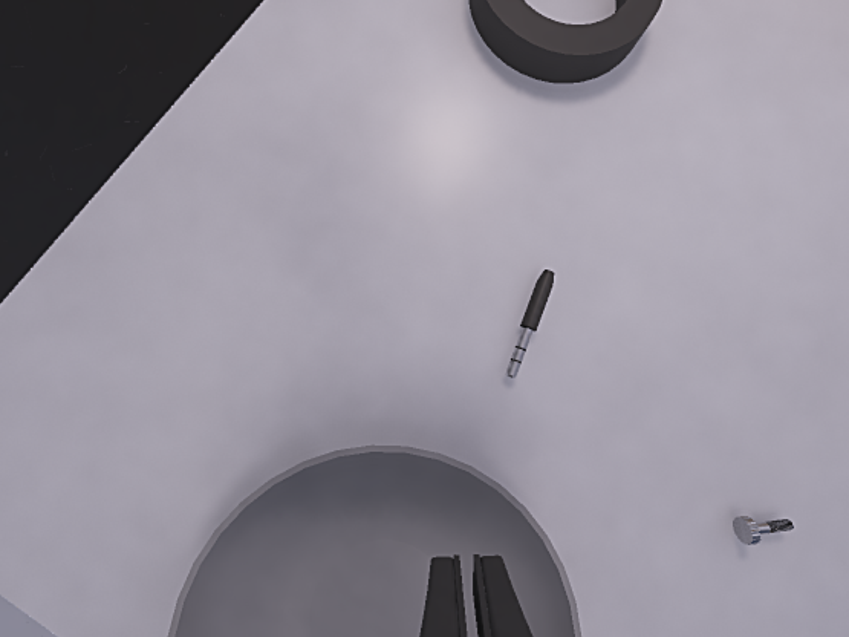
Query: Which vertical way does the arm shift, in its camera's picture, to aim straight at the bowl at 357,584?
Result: down
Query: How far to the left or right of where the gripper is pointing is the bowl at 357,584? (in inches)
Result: 1.8 left
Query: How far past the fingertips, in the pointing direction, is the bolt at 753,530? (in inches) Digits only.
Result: 3.4
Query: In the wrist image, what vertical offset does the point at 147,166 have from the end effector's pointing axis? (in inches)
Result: 4.1 up
